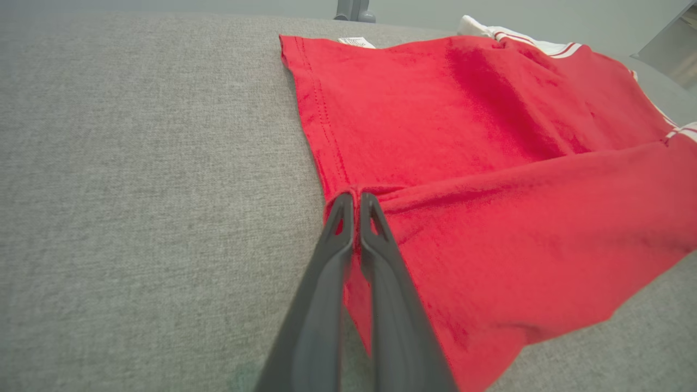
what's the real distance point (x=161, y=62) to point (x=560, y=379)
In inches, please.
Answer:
11.2 inches.
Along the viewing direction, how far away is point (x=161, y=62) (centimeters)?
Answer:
17.4 centimeters.
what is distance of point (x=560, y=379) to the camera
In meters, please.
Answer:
0.113 meters.
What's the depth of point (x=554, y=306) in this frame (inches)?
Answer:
4.9 inches.
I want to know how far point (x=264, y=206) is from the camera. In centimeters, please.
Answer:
13.0 centimeters.
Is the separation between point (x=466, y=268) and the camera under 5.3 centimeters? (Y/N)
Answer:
N.
